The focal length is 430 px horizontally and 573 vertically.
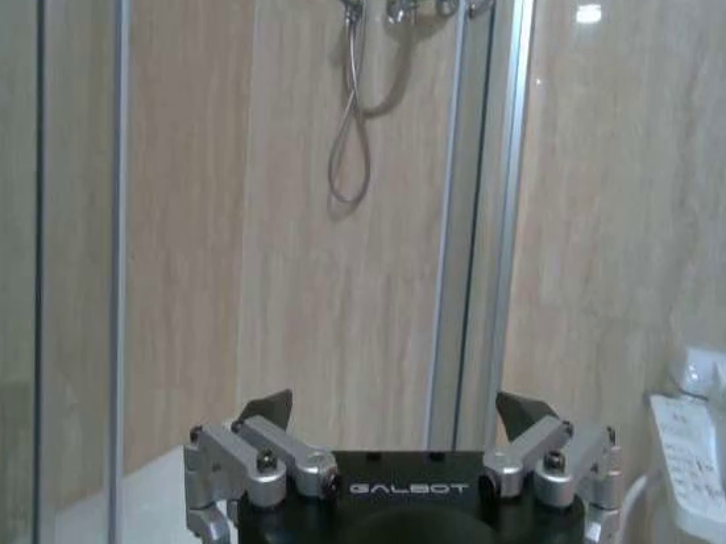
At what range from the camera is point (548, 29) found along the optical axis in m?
0.986

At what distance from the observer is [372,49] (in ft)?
4.018

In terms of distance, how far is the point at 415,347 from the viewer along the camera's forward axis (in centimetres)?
117.5

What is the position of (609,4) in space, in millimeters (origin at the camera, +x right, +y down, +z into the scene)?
(562, -458, 952)

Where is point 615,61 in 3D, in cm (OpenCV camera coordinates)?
(57.1, -35.7, 94.3)

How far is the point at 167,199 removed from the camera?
1108 millimetres

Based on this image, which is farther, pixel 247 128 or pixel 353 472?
pixel 247 128

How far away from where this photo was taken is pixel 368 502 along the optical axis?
122 mm

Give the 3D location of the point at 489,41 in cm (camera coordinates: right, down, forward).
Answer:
(21.1, -28.8, 70.3)

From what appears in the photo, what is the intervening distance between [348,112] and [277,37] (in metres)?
0.322

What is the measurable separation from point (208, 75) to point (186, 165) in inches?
8.47

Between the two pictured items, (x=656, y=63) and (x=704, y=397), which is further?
(x=656, y=63)

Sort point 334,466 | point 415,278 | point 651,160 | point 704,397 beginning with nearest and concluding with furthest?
point 334,466 → point 704,397 → point 651,160 → point 415,278

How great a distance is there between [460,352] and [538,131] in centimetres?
48.7

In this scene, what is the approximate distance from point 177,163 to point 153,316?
0.302 meters

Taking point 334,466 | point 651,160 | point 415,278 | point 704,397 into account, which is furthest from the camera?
point 415,278

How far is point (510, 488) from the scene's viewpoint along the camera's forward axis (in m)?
0.124

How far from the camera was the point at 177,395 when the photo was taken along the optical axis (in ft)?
3.915

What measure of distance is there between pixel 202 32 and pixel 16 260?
2.213ft

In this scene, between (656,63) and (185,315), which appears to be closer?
(656,63)

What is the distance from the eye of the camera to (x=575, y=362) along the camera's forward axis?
37.06 inches

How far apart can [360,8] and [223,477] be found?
1.246 meters

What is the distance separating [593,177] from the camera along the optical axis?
36.53 inches
